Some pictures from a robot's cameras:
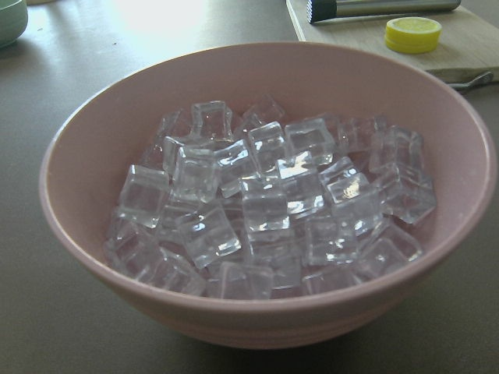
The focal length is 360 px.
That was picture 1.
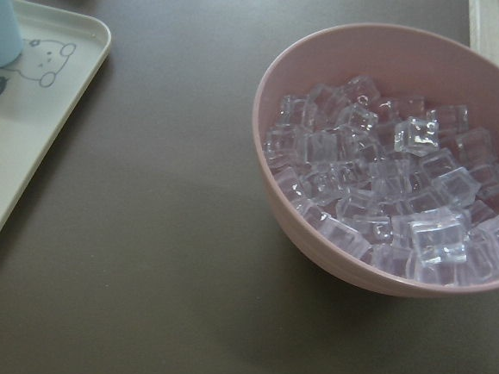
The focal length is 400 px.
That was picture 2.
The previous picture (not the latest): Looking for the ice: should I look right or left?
left
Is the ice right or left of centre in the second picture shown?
right
